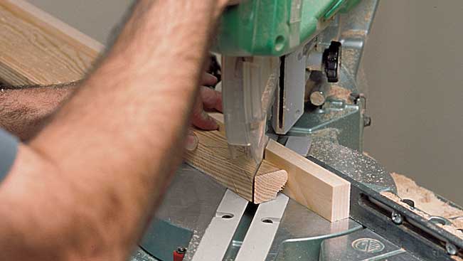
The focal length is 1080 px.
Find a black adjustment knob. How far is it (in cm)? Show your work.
Location: (332, 61)
Edges: (331, 82), (333, 41)
Size in the image = √((333 - 331)² + (82 - 41)²) = 41 px
Real size ≈ 6.5 cm
Distance from the camera = focal length × real size / size in the image = 1080 × 6.5 / 41 = 171.2 cm
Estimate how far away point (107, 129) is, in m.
1.093
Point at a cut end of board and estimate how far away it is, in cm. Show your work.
Location: (311, 183)
Edges: (267, 146), (348, 215)
Size in the image = √((348 - 267)² + (215 - 146)²) = 106 px
Real size ≈ 15.2 cm
Distance from the camera = focal length × real size / size in the image = 1080 × 15.2 / 106 = 154.9 cm
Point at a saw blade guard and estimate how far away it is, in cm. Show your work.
Location: (248, 102)
Edges: (246, 154), (251, 57)
Size in the image = √((251 - 246)² + (154 - 57)²) = 97 px
Real size ≈ 12.7 cm
Distance from the camera = focal length × real size / size in the image = 1080 × 12.7 / 97 = 141.4 cm
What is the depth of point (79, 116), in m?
1.095
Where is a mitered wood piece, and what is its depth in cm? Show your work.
Location: (235, 168)
Edges: (198, 147), (277, 192)
Size in the image = √((277 - 198)² + (192 - 147)²) = 91 px
Real size ≈ 13.2 cm
Distance from the camera = focal length × real size / size in the image = 1080 × 13.2 / 91 = 156.7 cm
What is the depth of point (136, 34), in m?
1.163
